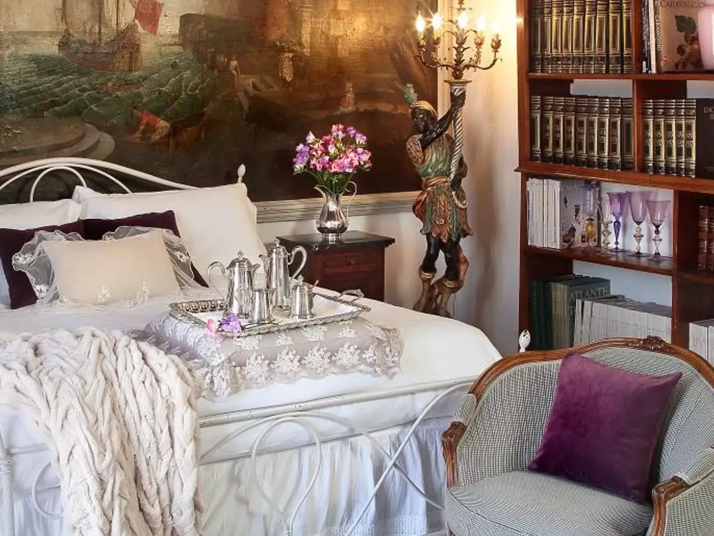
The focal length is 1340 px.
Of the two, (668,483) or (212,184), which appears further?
(212,184)

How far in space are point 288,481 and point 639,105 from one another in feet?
8.22

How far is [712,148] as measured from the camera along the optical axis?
5.67 m

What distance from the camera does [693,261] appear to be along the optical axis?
5.83 metres

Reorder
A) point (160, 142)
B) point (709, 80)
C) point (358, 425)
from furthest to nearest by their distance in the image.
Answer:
point (160, 142)
point (709, 80)
point (358, 425)

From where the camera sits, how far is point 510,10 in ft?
23.1

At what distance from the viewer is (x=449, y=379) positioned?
4.77m

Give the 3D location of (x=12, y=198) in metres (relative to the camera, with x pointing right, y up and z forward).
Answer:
(-1.60, 0.32, 6.14)

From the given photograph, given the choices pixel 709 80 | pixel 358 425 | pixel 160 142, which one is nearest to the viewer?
pixel 358 425

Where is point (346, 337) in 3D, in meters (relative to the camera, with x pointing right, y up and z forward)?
(-0.04, -0.24, 4.61)

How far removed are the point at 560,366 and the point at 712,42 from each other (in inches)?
72.9

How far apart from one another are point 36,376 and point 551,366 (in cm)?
166

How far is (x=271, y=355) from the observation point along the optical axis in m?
4.44

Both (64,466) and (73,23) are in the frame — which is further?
(73,23)

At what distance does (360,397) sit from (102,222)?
68.5 inches

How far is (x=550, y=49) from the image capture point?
6.39 meters

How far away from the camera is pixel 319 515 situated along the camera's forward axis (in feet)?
14.7

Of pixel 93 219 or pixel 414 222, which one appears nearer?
pixel 93 219

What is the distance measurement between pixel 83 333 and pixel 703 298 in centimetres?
280

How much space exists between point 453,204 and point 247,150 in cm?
108

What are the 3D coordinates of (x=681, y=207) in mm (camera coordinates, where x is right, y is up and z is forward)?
(1376, 256, 5751)

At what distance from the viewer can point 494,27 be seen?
720 centimetres

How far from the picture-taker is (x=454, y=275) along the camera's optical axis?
22.2 ft
